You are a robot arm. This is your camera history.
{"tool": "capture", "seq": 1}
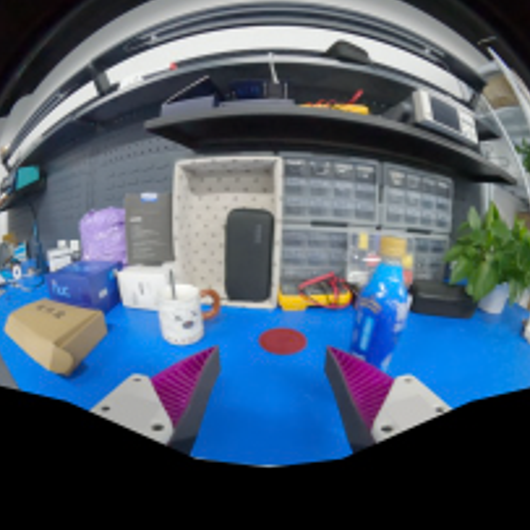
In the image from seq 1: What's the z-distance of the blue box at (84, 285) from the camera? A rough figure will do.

approx. 391 millimeters

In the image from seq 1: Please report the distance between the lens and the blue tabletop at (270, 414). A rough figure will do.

approx. 243 millimeters

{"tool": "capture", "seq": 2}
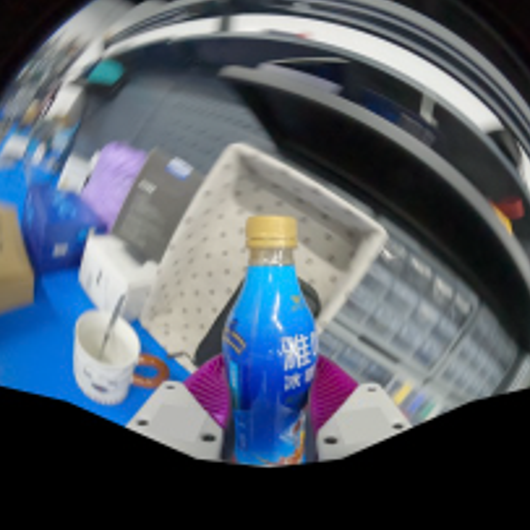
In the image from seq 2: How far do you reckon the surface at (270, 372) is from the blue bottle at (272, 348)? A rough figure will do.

approx. 12 millimeters

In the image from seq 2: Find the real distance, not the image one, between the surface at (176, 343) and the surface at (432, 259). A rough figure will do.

approx. 465 millimeters

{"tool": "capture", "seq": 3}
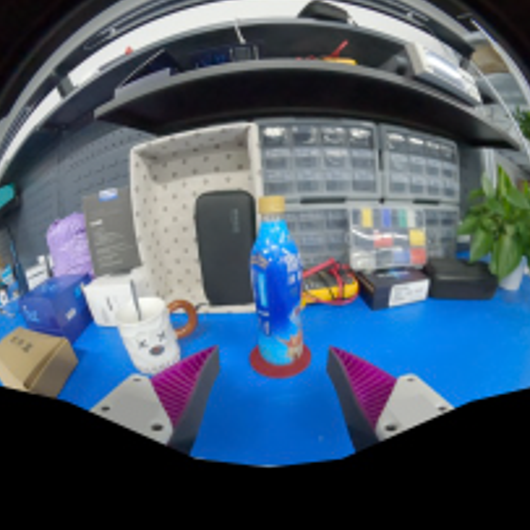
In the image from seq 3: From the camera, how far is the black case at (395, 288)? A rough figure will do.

approx. 379 millimeters

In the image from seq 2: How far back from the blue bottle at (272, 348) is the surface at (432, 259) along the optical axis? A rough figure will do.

approx. 204 millimeters

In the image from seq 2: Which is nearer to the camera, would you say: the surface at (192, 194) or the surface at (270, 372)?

the surface at (270, 372)

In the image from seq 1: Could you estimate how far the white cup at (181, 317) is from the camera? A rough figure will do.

approx. 360 millimeters

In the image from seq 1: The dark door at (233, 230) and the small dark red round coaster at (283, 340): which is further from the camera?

the dark door

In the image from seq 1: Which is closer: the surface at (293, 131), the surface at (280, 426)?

the surface at (280, 426)

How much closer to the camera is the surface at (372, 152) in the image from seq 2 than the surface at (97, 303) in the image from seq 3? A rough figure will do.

122 millimeters

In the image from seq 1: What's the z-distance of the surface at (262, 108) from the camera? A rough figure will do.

approx. 379 millimeters

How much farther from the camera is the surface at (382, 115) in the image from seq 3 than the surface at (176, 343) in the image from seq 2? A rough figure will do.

80 millimeters

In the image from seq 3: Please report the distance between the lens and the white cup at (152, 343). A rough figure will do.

approx. 260 millimeters

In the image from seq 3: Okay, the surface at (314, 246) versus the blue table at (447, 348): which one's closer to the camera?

the blue table at (447, 348)

